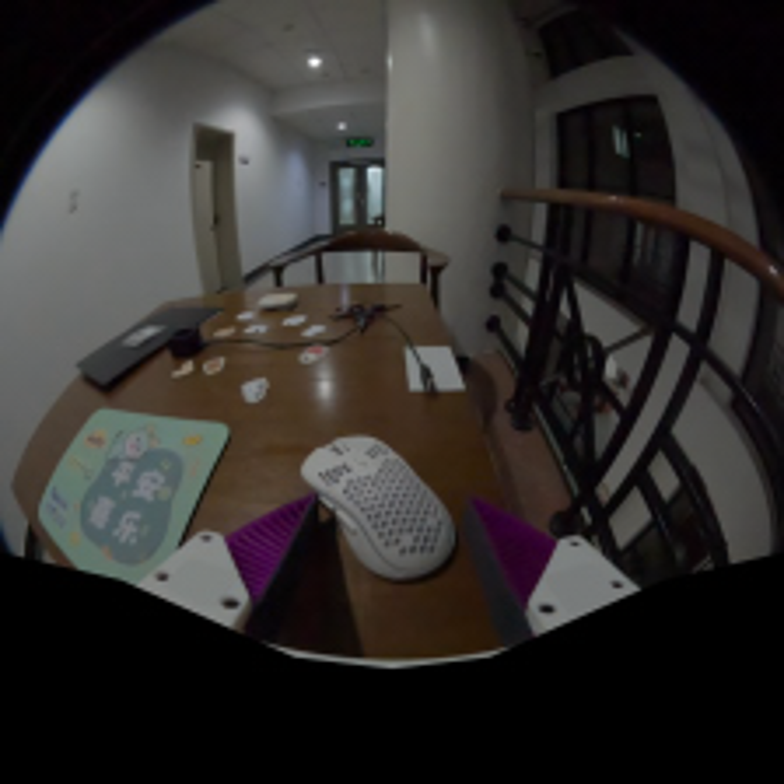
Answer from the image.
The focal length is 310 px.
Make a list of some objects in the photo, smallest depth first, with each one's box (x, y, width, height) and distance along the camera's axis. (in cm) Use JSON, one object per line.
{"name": "small white sticker", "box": [242, 378, 28, 24], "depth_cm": 32.2}
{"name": "white paper card", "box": [406, 346, 60, 46], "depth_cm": 37.1}
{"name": "small white sticker", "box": [298, 346, 31, 18], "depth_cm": 39.0}
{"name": "wooden chair", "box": [266, 228, 182, 76], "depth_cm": 123.6}

